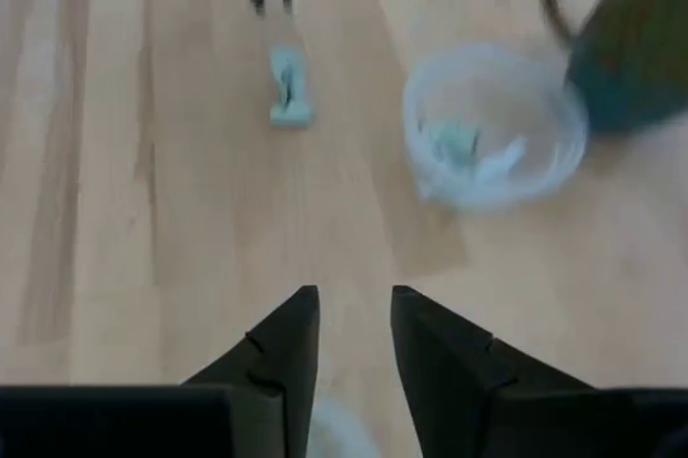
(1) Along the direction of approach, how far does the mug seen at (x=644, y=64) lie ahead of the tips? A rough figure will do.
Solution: 6 inches
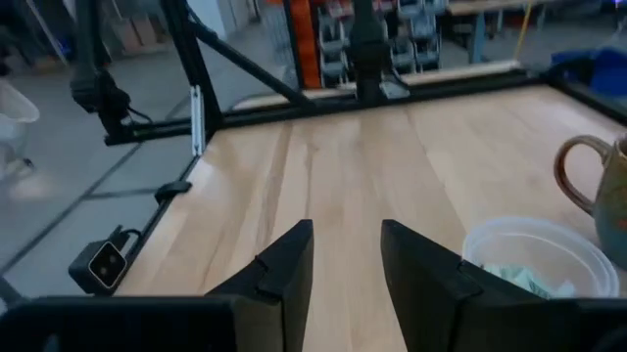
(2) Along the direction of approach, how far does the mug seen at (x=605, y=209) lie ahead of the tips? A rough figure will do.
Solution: 6 inches
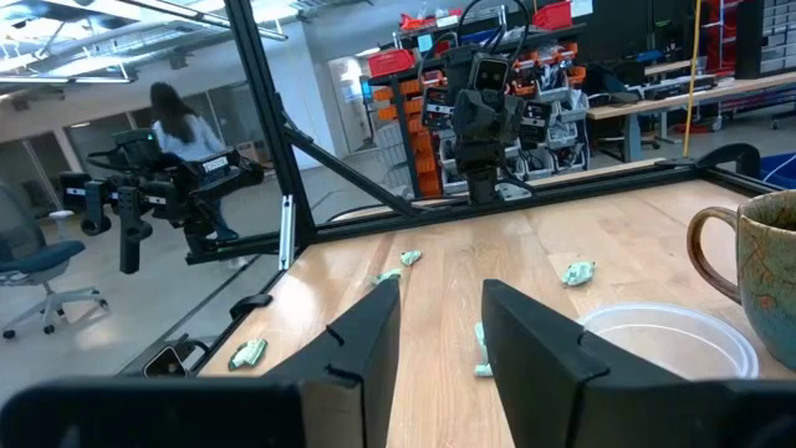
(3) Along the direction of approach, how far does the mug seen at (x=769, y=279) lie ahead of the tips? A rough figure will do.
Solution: 5 inches
